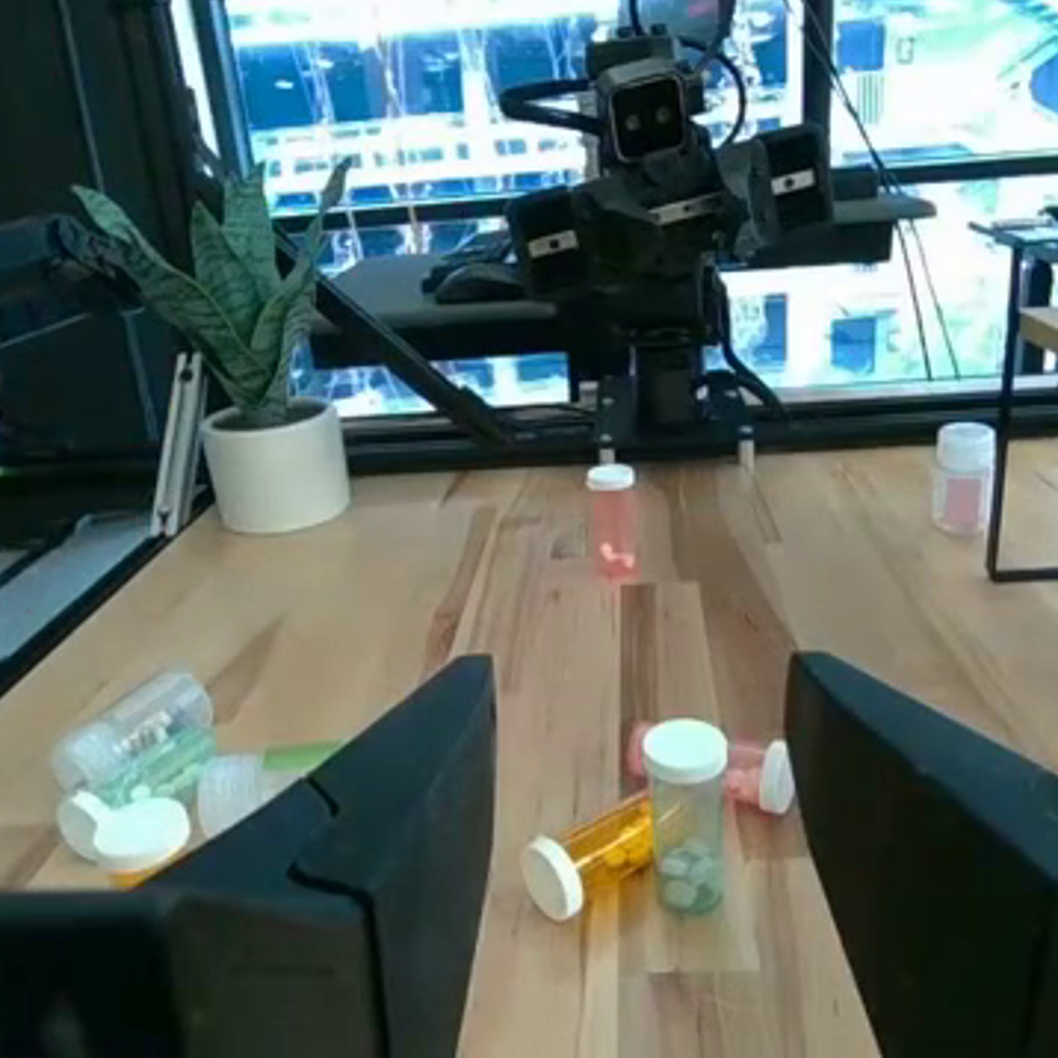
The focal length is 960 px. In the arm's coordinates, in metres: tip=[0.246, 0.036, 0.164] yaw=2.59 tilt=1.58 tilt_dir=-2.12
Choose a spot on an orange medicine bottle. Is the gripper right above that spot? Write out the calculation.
Orange medicine bottle: at (577, 864)
Going straight down, the gripper lands: below the image
Gap right in the image: about -0.020 m
Gap up in the image: about 0.168 m
Image right, in the arm's axes = (cos(yaw), sin(yaw)) = (cos(2.59), sin(2.59)) = (-0.852, 0.524)
Image up, in the arm's axes = (-sin(yaw), cos(yaw)) = (-0.524, -0.852)
Move = gap right * image right + gap up * image up = -0.020 * (-0.852, 0.524) + 0.168 * (-0.524, -0.852) = (-0.071, -0.154) m
Goal = tip + move = (0.246, 0.036) + (-0.071, -0.154) = (0.175, -0.118) m
Distance to move = sqrt((-0.071)^2 + (-0.154)^2) = 0.170 m
Lined up (within 0.02 m)? 0.170 >= 0.02, so no
